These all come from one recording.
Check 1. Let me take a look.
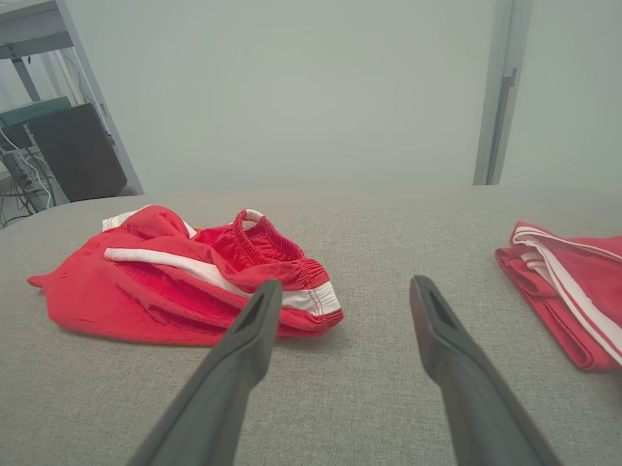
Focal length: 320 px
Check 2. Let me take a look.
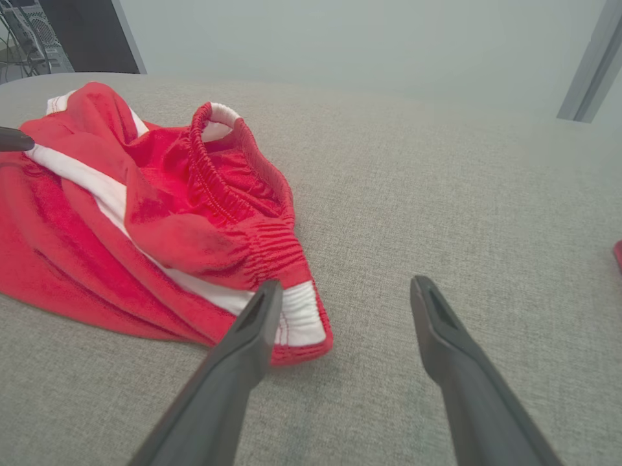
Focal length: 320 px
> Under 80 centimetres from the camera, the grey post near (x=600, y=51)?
Yes
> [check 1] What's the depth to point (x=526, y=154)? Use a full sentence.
The depth of point (x=526, y=154) is 71.9 centimetres.
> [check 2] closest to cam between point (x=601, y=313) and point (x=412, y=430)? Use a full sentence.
In the comparison between point (x=601, y=313) and point (x=412, y=430), the closer to the camera is point (x=412, y=430).
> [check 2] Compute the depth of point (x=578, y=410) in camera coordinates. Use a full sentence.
The z-distance from the camera to point (x=578, y=410) is 11.6 centimetres.
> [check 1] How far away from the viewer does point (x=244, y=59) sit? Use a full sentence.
From the lens, point (x=244, y=59) is about 78.1 centimetres away.
